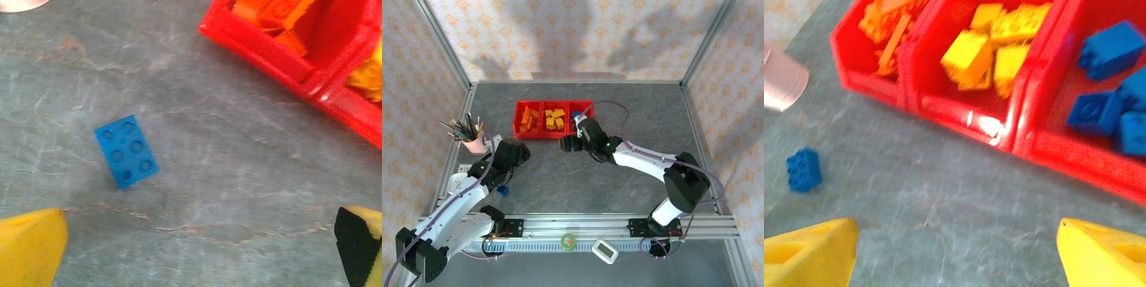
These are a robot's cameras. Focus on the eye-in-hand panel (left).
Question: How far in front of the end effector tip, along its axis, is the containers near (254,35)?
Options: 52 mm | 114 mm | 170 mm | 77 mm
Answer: 170 mm

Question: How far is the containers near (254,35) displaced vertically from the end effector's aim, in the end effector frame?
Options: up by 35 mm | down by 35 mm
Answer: up by 35 mm

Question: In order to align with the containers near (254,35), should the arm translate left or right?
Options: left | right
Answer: right

